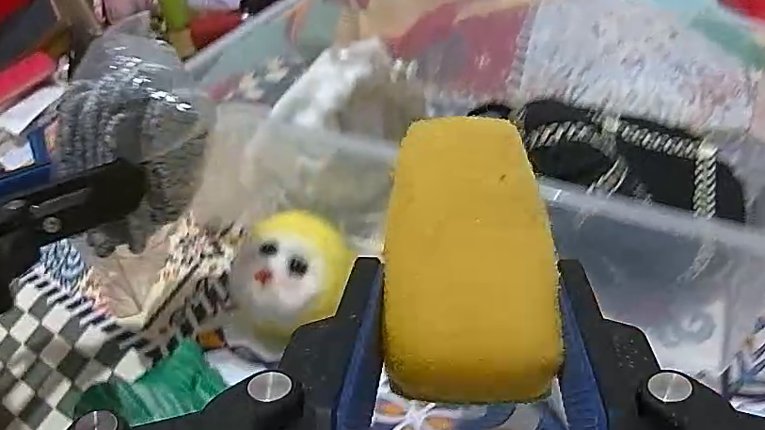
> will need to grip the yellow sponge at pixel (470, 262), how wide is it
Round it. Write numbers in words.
three centimetres
